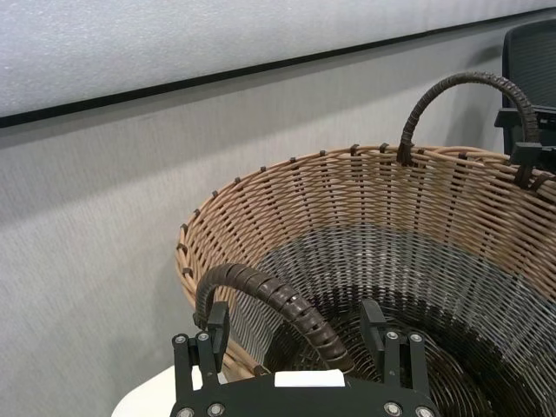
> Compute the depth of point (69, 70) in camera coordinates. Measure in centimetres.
37.9 centimetres
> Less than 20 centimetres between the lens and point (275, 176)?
no
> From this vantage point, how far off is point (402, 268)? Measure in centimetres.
48.4 centimetres
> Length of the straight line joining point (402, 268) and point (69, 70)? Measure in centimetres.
48.8 centimetres
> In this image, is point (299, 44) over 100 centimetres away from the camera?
no
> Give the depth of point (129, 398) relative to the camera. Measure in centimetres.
48.4 centimetres
